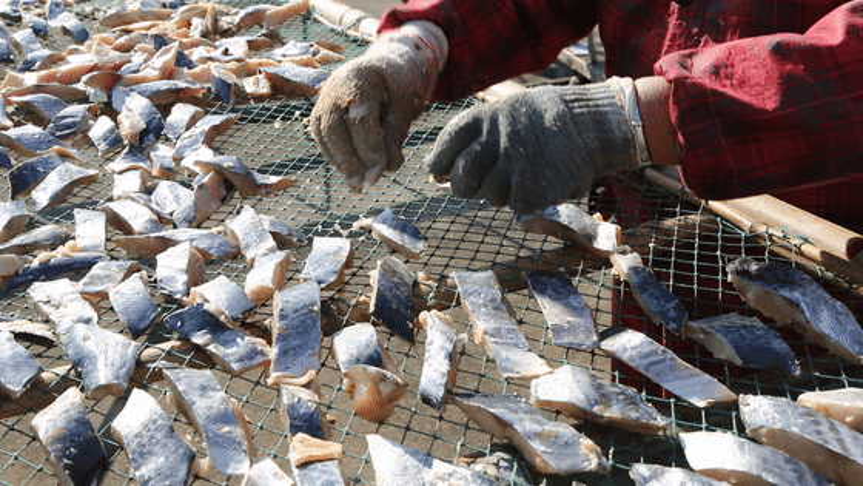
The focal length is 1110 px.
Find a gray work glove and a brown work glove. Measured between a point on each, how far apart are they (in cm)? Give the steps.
Gray work glove: at (541, 144), depth ≈ 83.0 cm
Brown work glove: at (378, 101), depth ≈ 95.7 cm
Gap across the image ≈ 13.6 cm
Depth gap = 95.7 − 83.0 = 12.7 cm
Straight-line distance = √(gap across the image² + depth gap²) = √(13.6² + 12.7²) = 18.6 cm
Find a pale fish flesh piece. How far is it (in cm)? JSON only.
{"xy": [533, 434], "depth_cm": 76.9}
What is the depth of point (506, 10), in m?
1.117
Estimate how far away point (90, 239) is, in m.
1.053
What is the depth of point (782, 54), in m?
0.825
